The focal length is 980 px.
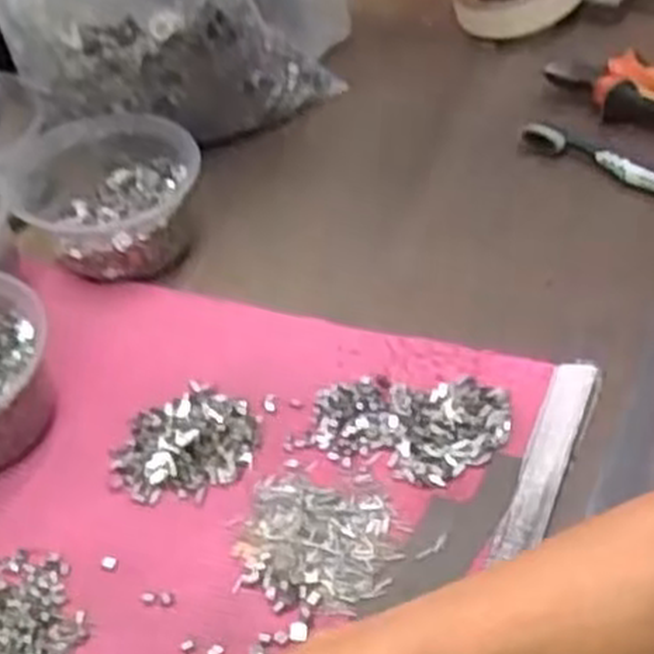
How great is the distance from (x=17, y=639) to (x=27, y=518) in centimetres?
7.1

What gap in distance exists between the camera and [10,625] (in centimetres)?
45.1

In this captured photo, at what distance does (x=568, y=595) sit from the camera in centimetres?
31.3

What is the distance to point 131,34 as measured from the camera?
2.065ft

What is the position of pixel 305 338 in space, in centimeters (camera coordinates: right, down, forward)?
(-1.0, 0.8, 55.9)

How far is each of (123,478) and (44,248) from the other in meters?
0.201

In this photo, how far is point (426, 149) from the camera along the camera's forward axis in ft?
2.169

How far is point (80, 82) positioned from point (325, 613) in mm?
381

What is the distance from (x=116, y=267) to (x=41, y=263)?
59 mm

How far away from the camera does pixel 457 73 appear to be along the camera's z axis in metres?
0.743

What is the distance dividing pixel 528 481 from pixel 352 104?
0.343m

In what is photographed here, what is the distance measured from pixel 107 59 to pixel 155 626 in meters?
0.352

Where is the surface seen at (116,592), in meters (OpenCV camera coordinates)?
(-0.098, 0.125, 0.461)

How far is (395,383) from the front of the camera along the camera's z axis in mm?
521

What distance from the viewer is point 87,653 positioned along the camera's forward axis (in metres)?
0.440

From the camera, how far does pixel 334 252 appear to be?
621 millimetres

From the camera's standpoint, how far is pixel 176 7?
26.26 inches

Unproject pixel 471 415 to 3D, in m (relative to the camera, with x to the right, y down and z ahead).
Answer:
(0.073, 0.045, 0.488)
